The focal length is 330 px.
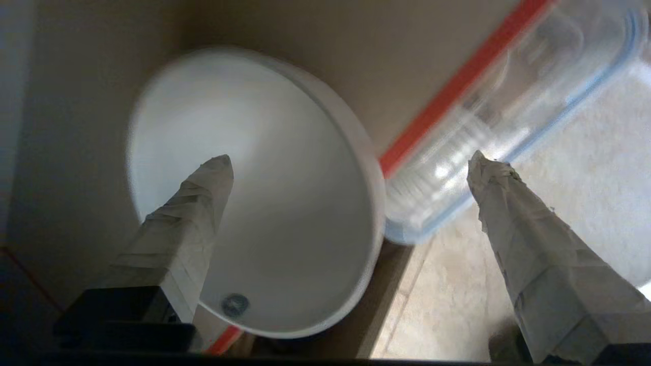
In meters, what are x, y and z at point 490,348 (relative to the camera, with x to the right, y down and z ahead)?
(0.357, 0.358, 0.708)

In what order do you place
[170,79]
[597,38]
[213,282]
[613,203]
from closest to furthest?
1. [170,79]
2. [213,282]
3. [597,38]
4. [613,203]

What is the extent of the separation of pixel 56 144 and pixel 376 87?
12.05 inches

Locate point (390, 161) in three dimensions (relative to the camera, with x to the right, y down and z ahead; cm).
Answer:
(3.2, -1.2, 16.3)

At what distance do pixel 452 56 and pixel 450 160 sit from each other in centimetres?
22.3

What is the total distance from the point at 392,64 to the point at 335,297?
0.11 m

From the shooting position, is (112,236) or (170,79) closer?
(170,79)

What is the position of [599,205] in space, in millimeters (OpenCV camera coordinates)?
(463, 34, 549)

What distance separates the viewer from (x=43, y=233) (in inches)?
13.78

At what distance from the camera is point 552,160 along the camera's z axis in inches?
22.21

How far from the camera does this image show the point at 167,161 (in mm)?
168

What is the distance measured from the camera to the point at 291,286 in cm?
15.1

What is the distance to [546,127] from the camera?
0.956 ft

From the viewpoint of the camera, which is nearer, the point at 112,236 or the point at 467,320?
the point at 112,236

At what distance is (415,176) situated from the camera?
1.214 feet

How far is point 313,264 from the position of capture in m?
0.15

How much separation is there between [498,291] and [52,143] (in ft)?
2.48

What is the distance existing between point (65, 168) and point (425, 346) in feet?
2.58

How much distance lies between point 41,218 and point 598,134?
30.66 inches

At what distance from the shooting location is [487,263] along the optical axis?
663 millimetres

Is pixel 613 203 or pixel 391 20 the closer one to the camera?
pixel 391 20

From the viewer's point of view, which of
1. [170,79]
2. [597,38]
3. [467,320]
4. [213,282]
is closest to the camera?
[170,79]

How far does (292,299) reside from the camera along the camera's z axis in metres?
0.15
